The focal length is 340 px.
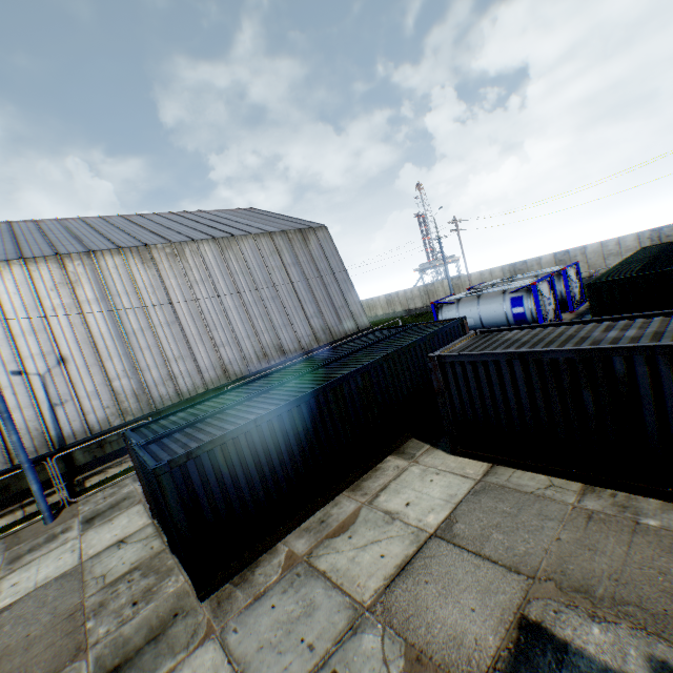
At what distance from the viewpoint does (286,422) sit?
8539mm

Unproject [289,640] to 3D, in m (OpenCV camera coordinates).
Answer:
(-0.78, 5.06, 5.59)

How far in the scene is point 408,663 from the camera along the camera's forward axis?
4.79m

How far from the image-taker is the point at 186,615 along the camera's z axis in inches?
264

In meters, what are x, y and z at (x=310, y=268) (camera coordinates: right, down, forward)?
(-2.07, -5.46, 27.08)

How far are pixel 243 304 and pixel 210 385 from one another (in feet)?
19.3

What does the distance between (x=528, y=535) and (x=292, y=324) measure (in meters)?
20.0

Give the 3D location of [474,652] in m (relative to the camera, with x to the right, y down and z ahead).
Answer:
(1.92, 4.40, 4.68)

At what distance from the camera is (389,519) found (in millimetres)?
7762

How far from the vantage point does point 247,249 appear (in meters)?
24.4

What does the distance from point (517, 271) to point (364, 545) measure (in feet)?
115

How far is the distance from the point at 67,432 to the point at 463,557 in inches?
707

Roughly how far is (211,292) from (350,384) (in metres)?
15.3

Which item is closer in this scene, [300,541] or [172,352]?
[300,541]

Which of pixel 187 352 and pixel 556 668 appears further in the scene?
pixel 187 352

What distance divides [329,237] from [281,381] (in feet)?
67.5

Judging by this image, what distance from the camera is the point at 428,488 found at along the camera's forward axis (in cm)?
849

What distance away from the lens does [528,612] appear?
16.4 ft

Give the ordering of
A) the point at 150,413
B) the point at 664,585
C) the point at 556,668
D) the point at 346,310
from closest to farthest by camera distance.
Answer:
the point at 556,668
the point at 664,585
the point at 150,413
the point at 346,310

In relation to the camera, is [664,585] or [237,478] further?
[237,478]

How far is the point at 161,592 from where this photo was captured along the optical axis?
7.53 meters

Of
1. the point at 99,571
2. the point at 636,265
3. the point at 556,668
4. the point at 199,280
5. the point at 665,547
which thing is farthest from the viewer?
the point at 199,280

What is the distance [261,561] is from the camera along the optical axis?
762 cm
